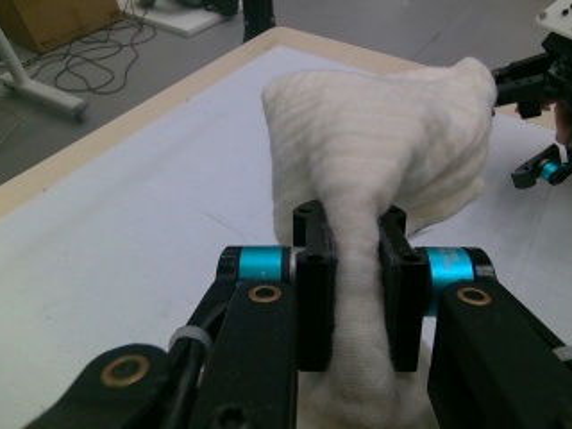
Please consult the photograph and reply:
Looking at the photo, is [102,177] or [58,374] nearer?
[58,374]

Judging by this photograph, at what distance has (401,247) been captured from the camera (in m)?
0.083

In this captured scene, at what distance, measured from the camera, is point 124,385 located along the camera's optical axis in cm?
5.3

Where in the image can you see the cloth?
[376,145]

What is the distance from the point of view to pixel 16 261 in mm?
347

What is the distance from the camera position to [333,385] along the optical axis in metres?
0.083

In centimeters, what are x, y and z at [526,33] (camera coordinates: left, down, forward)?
(-135.6, -102.3, 209.5)

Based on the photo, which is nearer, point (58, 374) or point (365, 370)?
point (365, 370)

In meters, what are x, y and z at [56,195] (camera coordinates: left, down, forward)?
(0.230, -0.019, 0.401)

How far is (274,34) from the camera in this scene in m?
0.673

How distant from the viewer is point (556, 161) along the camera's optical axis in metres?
0.300

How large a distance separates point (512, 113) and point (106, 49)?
2.142 meters

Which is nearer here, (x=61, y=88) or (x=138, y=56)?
(x=61, y=88)

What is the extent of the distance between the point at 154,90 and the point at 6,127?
0.594m

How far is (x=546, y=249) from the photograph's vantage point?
0.332m

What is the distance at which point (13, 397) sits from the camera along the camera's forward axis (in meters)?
0.271

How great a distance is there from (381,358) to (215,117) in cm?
44.3

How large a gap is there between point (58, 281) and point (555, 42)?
457 mm
